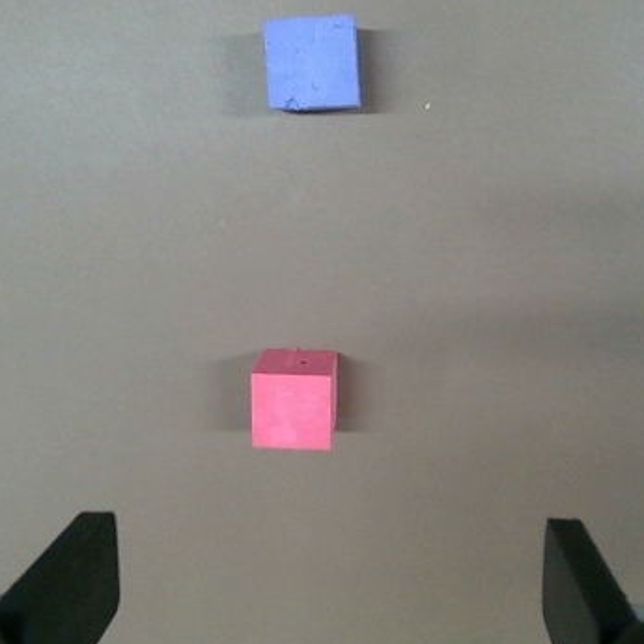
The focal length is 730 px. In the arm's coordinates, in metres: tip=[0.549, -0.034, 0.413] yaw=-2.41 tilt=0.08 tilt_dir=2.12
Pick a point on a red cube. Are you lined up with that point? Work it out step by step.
Red cube: pixel (295, 398)
Spot straight below the gripper: (372, 275)
Gap right in the picture: about -0.057 m
Gap up in the picture: about -0.082 m
Picture right, in the arm's axes = (cos(yaw), sin(yaw)) = (cos(-2.41), sin(-2.41)) = (-0.744, -0.668)
Picture up, in the arm's axes = (-sin(yaw), cos(yaw)) = (0.668, -0.744)
Move = gap right * picture right + gap up * picture up = -0.057 * (-0.744, -0.668) + (-0.082) * (0.668, -0.744) = (-0.012, 0.099) m
Target = tip + move = (0.549, -0.034) + (-0.012, 0.099) = (0.537, 0.065) m
Distance to move = sqrt((-0.012)^2 + 0.099^2) = 0.100 m
Lined up (within 0.02 m)? 0.100 >= 0.02, so no
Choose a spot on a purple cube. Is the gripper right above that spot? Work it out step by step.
Purple cube: pixel (310, 64)
Spot straight below the gripper: (372, 275)
Gap right in the picture: about -0.036 m
Gap up in the picture: about 0.156 m
Picture right, in the arm's axes = (cos(yaw), sin(yaw)) = (cos(-2.41), sin(-2.41)) = (-0.744, -0.668)
Picture up, in the arm's axes = (-sin(yaw), cos(yaw)) = (0.668, -0.744)
Move = gap right * picture right + gap up * picture up = -0.036 * (-0.744, -0.668) + 0.156 * (0.668, -0.744) = (0.131, -0.092) m
Target = tip + move = (0.549, -0.034) + (0.131, -0.092) = (0.680, -0.126) m
Distance to move = sqrt(0.131^2 + (-0.092)^2) = 0.160 m
Lined up (within 0.02 m)? 0.160 >= 0.02, so no
